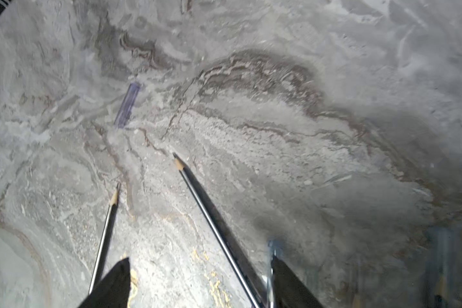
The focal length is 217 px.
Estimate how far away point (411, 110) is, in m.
0.16
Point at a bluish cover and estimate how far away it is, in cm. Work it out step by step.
Location: (129, 104)
Edge pixels: (118, 127), (137, 82)
Span in pixels = √((137 - 118)² + (127 - 82)²) = 49 px
Real span ≈ 5.0 cm
Distance = focal length × real span / span in pixels = 217 × 5.0 / 49 = 22.1 cm
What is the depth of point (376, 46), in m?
0.18
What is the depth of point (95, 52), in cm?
27.3
